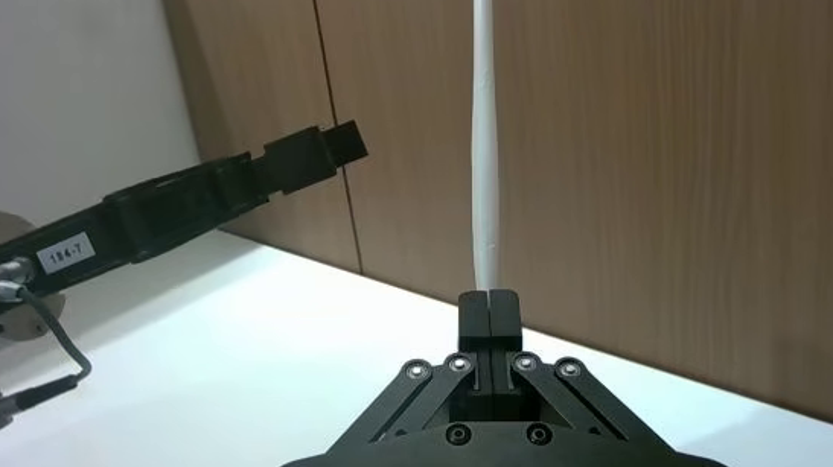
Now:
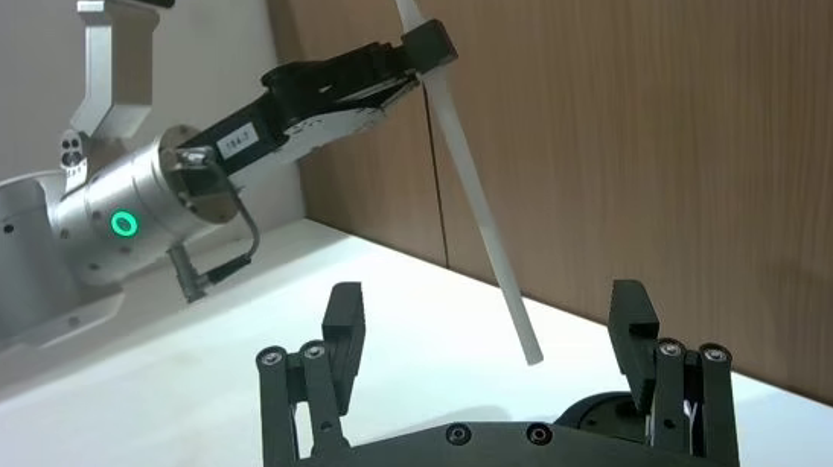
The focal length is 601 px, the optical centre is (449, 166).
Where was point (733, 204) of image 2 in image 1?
[625, 205]
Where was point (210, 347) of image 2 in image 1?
[109, 374]
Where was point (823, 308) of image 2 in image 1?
[708, 299]
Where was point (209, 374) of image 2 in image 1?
[107, 404]
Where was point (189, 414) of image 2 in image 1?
[84, 449]
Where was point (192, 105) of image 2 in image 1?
[83, 117]
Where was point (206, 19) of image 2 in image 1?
[96, 25]
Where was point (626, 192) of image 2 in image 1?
[528, 196]
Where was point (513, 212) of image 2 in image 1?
[423, 218]
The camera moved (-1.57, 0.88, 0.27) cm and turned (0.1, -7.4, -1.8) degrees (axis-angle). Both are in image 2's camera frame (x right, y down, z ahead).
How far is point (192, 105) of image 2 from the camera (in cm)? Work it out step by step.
Match in image 1: (83, 117)
Lens distortion: small
Without the rotation = (83, 117) rotated by (-0.1, 7.4, 1.8) degrees = (184, 112)
Disparity in x = 184 - 192 = -8 px, too small to triangulate
Estimated depth: about 88.4 cm
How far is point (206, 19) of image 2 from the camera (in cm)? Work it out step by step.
Match in image 1: (96, 25)
Lens distortion: small
Without the rotation = (96, 25) rotated by (-0.1, 7.4, 1.8) degrees = (198, 26)
Disparity in x = 198 - 206 = -8 px, too small to triangulate
Estimated depth: about 87.5 cm
